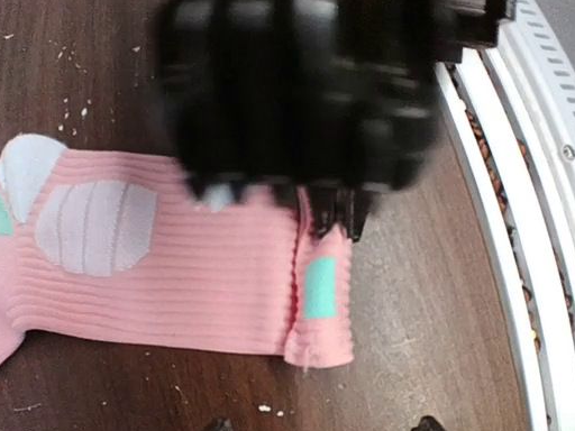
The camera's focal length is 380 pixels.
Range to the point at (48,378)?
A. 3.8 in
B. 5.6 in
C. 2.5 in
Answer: B
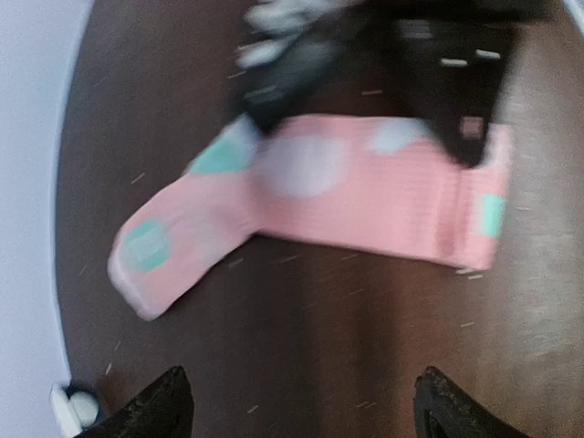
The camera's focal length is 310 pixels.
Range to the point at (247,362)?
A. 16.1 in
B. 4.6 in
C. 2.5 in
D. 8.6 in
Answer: D
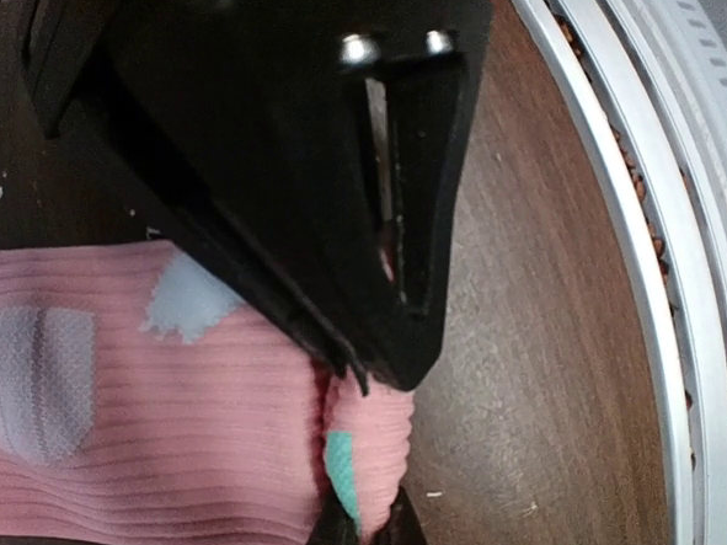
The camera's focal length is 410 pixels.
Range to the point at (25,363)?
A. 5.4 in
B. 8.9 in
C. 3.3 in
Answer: C
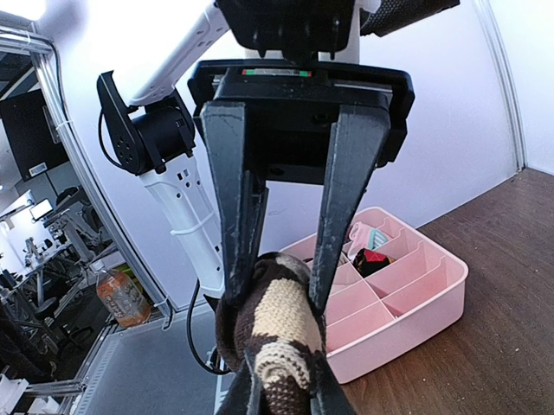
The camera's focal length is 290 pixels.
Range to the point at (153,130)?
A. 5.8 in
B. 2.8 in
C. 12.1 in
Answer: C
